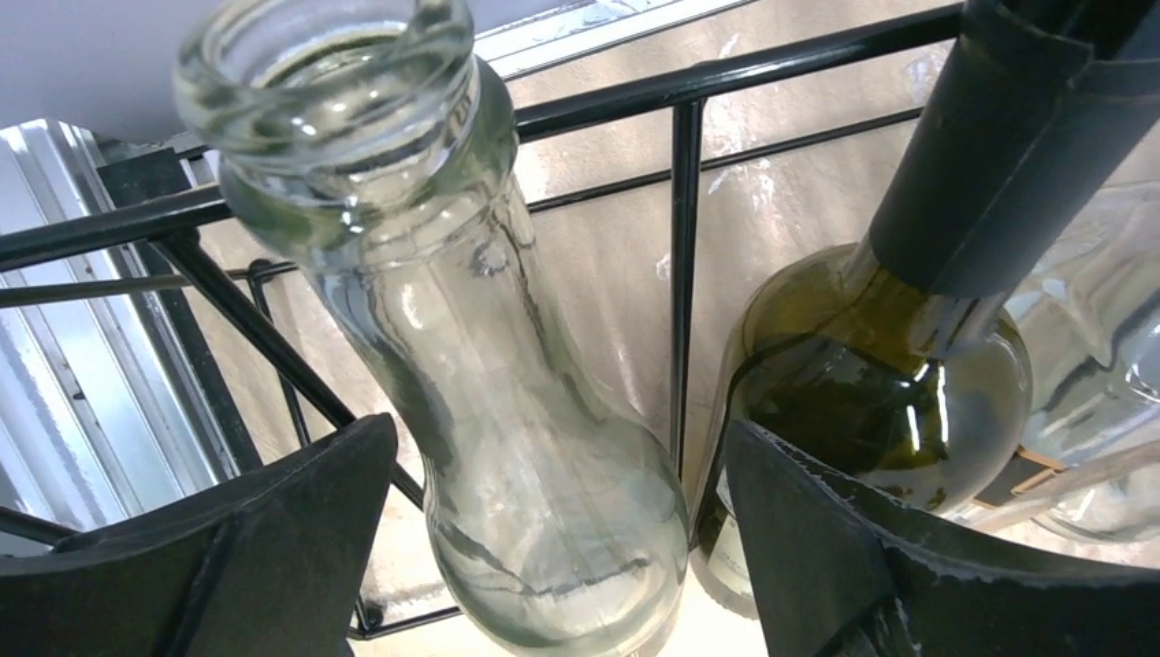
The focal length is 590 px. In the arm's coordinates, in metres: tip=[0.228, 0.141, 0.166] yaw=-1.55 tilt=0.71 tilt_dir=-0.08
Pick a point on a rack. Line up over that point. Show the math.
Rack: pixel (163, 222)
Spot straight below the gripper: (558, 428)
Offset right in the image ≈ -0.061 m
Offset up in the image ≈ 0.048 m
Image right, in the arm's axes = (cos(yaw), sin(yaw)) = (cos(-1.55), sin(-1.55)) = (0.021, -1.000)
Image up, in the arm's axes = (-sin(yaw), cos(yaw)) = (1.000, 0.021)
Move = offset right × image right + offset up × image up = -0.061 × (0.021, -1.000) + 0.048 × (1.000, 0.021) = (0.047, 0.062) m
New position = tip + move = (0.228, 0.141) + (0.047, 0.062) = (0.275, 0.203) m
Distance to move = √(0.047² + 0.062²) = 0.078 m
Lined up before the move (within 0.02 m)? 0.078 ≥ 0.02, so no
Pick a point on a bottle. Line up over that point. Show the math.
Bottle: pixel (876, 368)
Spot straight below the gripper: (558, 428)
Offset right in the image ≈ 0.065 m
Offset up in the image ≈ 0.021 m
Image right, in the arm's axes = (cos(yaw), sin(yaw)) = (cos(-1.55), sin(-1.55)) = (0.021, -1.000)
Image up, in the arm's axes = (-sin(yaw), cos(yaw)) = (1.000, 0.021)
Move = offset right × image right + offset up × image up = 0.065 × (0.021, -1.000) + 0.021 × (1.000, 0.021) = (0.022, -0.065) m
New position = tip + move = (0.228, 0.141) + (0.022, -0.065) = (0.250, 0.076) m
Distance to move = √(0.022² + (-0.065)²) = 0.069 m
Lined up before the move (within 0.02 m)? 0.069 ≥ 0.02, so no
